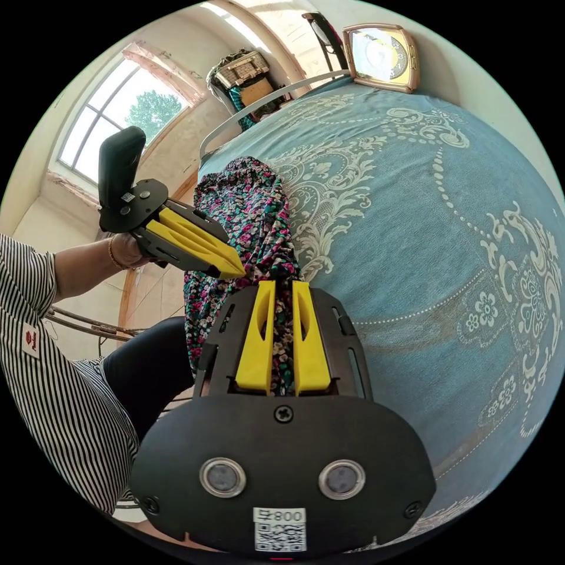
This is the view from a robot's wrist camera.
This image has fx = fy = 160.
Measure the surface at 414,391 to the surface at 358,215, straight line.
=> 205 millimetres
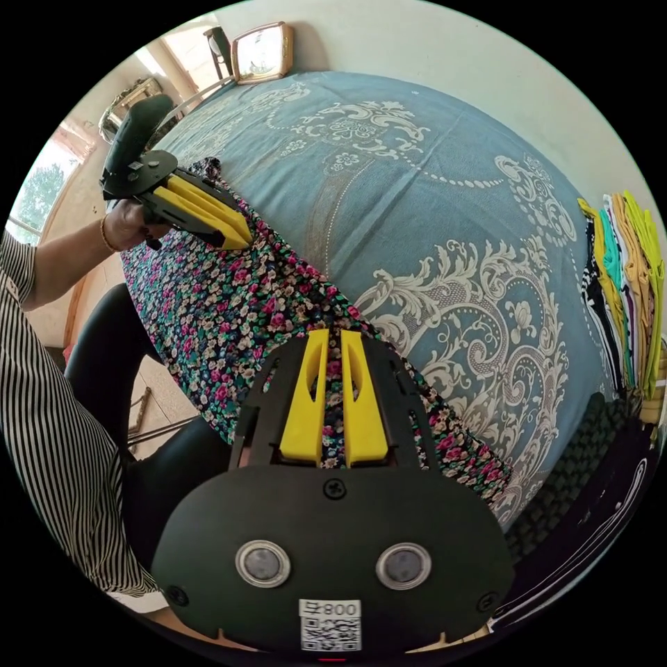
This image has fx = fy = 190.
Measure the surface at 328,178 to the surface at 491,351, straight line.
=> 304 millimetres
